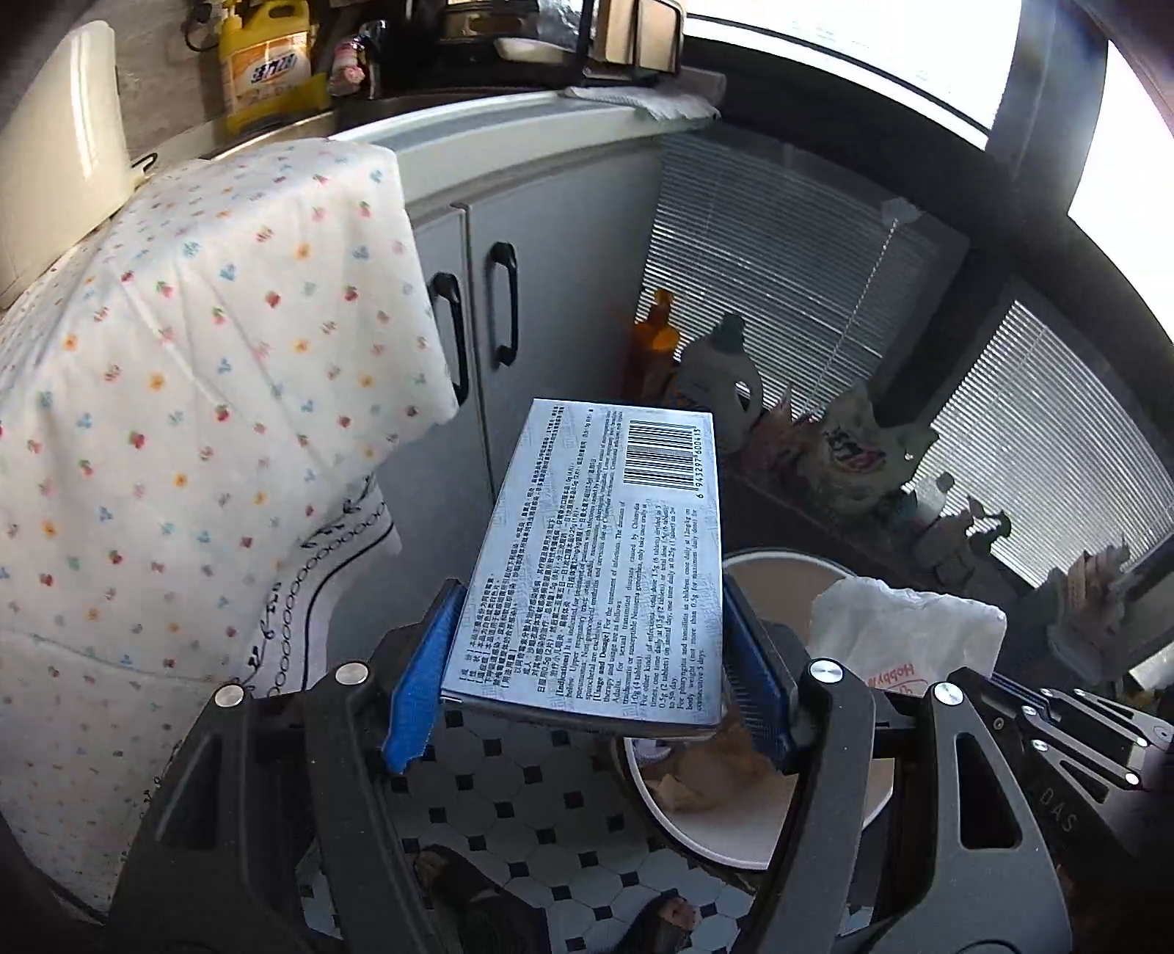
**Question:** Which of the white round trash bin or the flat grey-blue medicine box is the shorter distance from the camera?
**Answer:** The flat grey-blue medicine box

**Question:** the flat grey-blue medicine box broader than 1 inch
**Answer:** Yes

